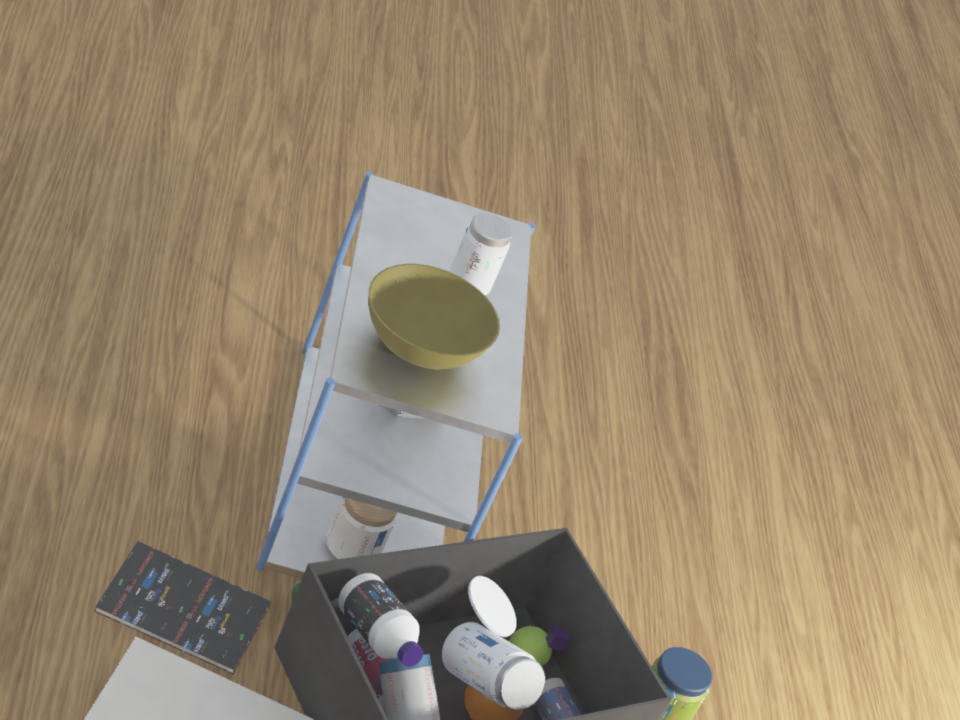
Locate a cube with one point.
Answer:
(557, 638)

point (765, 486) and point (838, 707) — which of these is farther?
point (765, 486)

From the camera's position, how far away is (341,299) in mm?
2716

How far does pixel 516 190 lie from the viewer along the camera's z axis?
344.3 centimetres

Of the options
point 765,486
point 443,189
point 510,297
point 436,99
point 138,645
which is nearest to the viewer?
point 138,645

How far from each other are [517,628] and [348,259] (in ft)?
2.646

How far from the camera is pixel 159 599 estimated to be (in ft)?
7.901

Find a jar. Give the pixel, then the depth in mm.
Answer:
(493, 666), 2295 mm

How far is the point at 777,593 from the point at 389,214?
85.2 centimetres

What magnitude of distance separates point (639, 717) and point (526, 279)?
0.645 m

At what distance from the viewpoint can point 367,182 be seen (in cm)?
267.6

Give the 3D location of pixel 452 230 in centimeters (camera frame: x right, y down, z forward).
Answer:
(-4.0, -18.7, 263.7)

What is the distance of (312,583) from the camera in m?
2.314

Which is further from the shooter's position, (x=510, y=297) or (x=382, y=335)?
(x=510, y=297)

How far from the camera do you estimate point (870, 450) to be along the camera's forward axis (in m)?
3.198

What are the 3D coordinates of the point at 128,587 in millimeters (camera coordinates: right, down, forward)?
(-463, 300, 2406)

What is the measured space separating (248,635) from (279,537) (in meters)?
0.185

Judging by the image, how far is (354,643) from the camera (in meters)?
2.405

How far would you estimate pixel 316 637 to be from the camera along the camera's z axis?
2.314 metres
